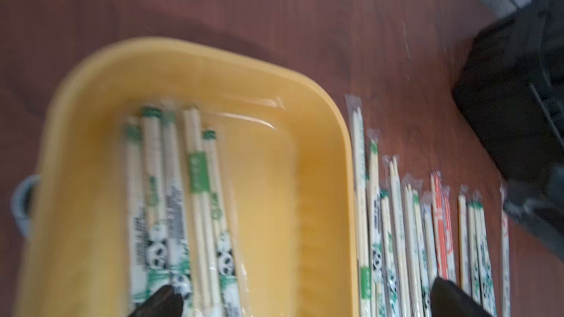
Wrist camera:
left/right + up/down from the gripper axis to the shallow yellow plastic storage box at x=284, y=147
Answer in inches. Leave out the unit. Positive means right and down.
-0.9, 1.0
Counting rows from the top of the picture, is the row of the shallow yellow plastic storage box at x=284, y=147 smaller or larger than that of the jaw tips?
smaller
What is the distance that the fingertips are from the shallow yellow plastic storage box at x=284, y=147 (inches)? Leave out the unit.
5.7
